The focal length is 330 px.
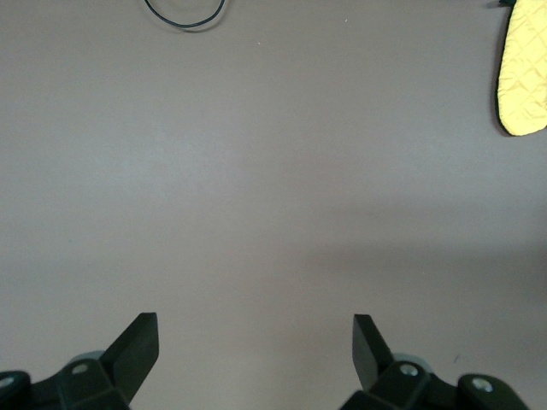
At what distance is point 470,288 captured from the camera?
60.7 centimetres

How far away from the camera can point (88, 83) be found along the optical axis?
572mm

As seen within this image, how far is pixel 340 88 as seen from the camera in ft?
1.890

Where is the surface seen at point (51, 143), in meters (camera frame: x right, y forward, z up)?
(-0.396, 0.580, 0.116)

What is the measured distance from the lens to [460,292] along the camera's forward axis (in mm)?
607

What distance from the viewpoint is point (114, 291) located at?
0.602 metres

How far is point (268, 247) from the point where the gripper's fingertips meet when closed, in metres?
0.433

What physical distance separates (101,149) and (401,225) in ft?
1.809

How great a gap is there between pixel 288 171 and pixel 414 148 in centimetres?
22.8

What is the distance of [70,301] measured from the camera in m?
0.603

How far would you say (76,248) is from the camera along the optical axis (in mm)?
595

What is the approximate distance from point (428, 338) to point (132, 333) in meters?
0.622

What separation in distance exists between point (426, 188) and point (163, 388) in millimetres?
611

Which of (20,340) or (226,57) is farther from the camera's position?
(20,340)

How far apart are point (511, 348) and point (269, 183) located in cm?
54.8

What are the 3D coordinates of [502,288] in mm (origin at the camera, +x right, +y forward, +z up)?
(419, 607, -147)

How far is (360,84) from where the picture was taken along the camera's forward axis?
57.6cm

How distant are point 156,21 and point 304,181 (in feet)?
1.230

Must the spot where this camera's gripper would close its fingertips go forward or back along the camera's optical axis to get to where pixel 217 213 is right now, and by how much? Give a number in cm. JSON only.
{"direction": "forward", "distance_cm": 42.7}

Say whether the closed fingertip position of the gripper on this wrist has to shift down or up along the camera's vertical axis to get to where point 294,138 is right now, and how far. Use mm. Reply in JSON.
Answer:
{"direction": "up", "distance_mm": 185}

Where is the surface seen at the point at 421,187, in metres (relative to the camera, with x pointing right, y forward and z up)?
(0.261, 0.591, 0.038)

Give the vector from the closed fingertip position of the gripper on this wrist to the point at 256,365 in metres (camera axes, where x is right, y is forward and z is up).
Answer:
(-0.026, 0.451, -0.230)

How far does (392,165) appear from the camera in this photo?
0.588m
